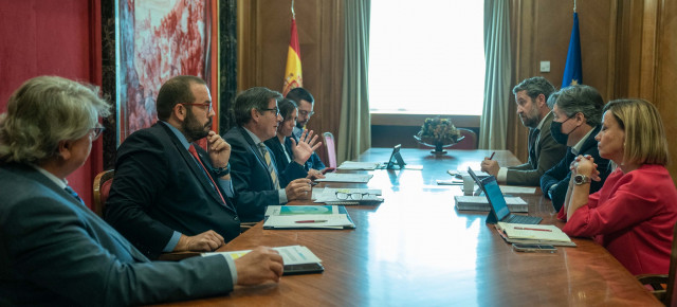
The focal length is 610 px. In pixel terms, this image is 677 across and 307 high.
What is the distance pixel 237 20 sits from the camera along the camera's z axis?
21.6 feet

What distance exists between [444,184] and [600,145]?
1273mm

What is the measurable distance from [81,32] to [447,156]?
126 inches

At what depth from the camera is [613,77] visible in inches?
265

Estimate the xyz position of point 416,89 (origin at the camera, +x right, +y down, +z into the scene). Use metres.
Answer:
(0.95, -0.79, 7.54)

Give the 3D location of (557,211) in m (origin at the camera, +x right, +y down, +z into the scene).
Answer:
(0.97, 0.25, 2.70)

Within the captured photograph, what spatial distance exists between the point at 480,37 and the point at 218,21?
3137mm

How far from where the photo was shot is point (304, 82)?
7.36 m

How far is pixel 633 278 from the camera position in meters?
1.63

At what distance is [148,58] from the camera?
427 cm

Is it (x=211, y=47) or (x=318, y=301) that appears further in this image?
(x=211, y=47)

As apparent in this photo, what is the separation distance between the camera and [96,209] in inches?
88.0

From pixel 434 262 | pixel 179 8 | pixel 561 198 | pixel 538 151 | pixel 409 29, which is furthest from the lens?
pixel 409 29

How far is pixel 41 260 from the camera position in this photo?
1.25 metres

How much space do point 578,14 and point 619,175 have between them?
5.07 m

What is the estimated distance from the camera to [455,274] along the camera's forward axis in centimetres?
165

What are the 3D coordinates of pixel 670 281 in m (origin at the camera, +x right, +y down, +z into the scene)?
(0.96, 0.37, 1.77)

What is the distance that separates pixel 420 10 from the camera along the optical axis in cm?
745

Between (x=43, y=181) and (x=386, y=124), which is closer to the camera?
(x=43, y=181)

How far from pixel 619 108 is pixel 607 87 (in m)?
4.90

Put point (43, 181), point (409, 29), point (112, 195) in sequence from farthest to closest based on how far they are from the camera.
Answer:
1. point (409, 29)
2. point (112, 195)
3. point (43, 181)

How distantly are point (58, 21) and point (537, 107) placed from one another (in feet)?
10.0

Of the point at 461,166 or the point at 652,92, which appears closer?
the point at 461,166
